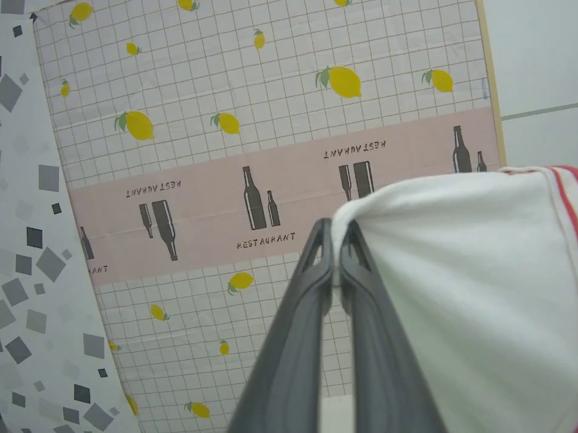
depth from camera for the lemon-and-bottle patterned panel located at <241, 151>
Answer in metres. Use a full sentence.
The distance from the camera to the lemon-and-bottle patterned panel located at <241, 151> is 0.810 metres.
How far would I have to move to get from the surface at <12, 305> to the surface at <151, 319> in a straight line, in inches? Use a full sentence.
Measured point to point, the surface at <12, 305> and the surface at <151, 319> are 18.6 inches apart.
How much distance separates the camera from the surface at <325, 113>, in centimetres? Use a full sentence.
In this image, the depth of the surface at <325, 113> is roughly 76.3 centimetres.
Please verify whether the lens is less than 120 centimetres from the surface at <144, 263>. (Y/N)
Y.
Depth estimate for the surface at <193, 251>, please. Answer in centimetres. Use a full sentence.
In camera coordinates, the surface at <193, 251> has a depth of 88.1 centimetres.
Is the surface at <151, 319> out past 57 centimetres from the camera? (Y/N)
Y.
